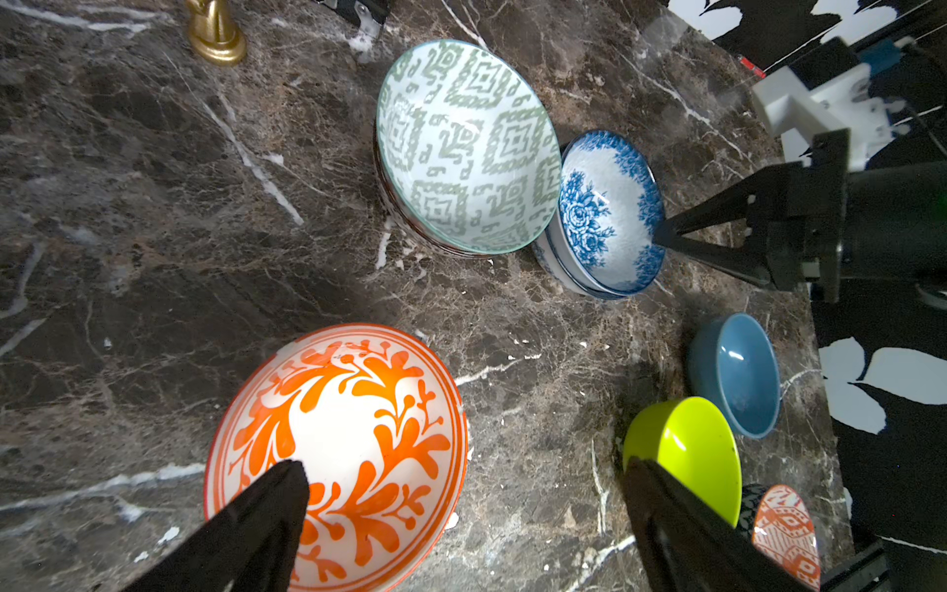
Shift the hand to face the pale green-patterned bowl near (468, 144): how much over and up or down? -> Right 0.3 cm, up 6.6 cm
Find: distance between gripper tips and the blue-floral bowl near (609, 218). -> 25.1 cm
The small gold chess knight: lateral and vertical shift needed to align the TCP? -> Left 14.3 cm, up 12.0 cm
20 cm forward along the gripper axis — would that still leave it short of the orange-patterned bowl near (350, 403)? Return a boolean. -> False
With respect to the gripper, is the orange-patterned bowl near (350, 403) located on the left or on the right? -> Left
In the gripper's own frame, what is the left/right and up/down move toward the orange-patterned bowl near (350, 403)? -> Left 6.7 cm, down 5.7 cm
